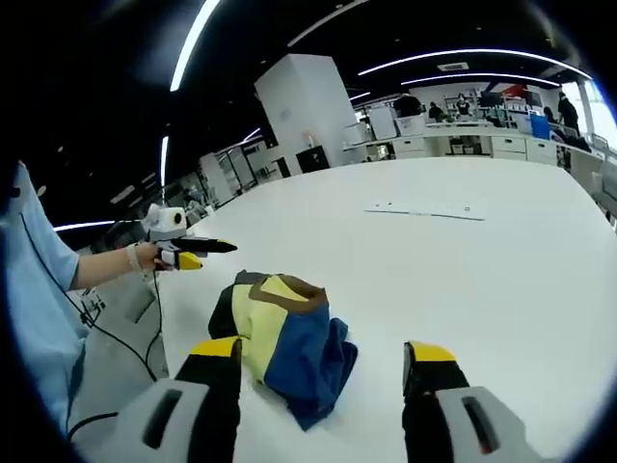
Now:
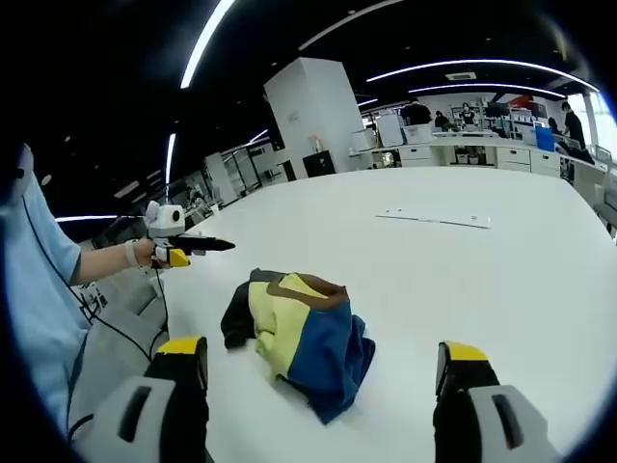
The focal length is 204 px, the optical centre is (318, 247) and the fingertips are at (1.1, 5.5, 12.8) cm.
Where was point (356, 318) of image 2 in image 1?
[337, 321]
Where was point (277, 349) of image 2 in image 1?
[252, 355]
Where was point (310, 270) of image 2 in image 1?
[296, 272]
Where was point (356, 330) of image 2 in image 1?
[336, 334]
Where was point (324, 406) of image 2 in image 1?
[302, 412]
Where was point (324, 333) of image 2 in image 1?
[301, 337]
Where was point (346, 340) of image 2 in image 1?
[323, 345]
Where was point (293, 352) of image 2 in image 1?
[269, 358]
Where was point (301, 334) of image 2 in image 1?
[278, 339]
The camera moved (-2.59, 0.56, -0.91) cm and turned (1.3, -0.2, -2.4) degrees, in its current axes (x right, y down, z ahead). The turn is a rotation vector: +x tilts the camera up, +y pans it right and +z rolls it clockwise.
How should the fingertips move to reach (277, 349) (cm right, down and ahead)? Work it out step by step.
In image 1: (252, 355)
Lens distortion: too large to triangulate
Depth ≈ 17.3 cm
Right of the camera ≈ -3.9 cm
Down from the camera ≈ 9.7 cm
Offset = (right, down, depth) - fingertips = (-3.9, 9.7, 17.3) - (1.1, 5.5, 12.8) = (-5.0, 4.2, 4.5) cm
Between the fingers? no
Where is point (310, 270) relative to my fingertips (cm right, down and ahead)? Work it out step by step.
In image 1: (296, 272)
Lens distortion: too large to triangulate
Depth ≈ 38.9 cm
Right of the camera = (x - centre x) * depth / focal length = (310 - 318) * 38.9 / 204 = -1.5 cm
Down from the camera = (y - centre y) * depth / focal length = (270 - 247) * 38.9 / 204 = 4.4 cm
Offset = (right, down, depth) - fingertips = (-1.5, 4.4, 38.9) - (1.1, 5.5, 12.8) = (-2.6, -1.1, 26.1) cm
Between the fingers? no
